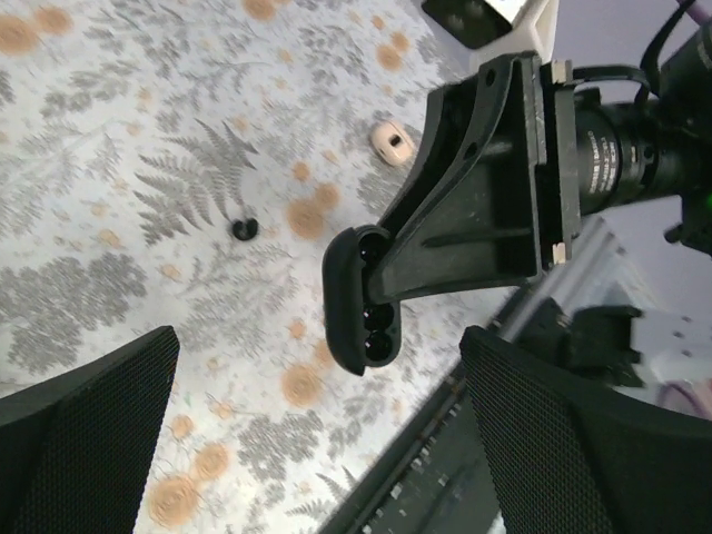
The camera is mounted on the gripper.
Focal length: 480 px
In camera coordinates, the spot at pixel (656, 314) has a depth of 48 cm.
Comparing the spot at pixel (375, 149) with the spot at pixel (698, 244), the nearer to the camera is the spot at pixel (698, 244).
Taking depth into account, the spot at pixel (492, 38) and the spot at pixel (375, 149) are 34 cm apart.
